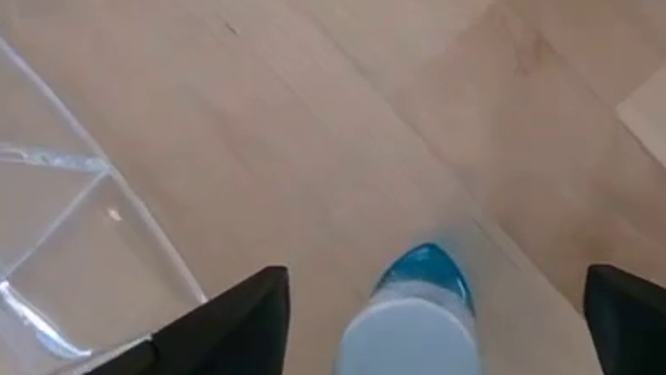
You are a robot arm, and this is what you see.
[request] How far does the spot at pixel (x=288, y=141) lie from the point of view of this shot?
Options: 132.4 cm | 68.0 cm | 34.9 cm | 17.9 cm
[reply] 17.9 cm
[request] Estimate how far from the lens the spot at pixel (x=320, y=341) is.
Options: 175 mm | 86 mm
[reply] 175 mm
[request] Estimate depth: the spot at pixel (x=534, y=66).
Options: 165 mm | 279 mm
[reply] 165 mm
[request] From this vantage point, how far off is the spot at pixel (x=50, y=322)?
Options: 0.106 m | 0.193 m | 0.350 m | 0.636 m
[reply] 0.193 m
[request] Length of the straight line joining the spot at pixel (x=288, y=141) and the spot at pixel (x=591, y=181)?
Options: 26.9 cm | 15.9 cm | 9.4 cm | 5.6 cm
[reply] 9.4 cm
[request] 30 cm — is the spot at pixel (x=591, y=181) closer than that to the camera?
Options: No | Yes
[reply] Yes
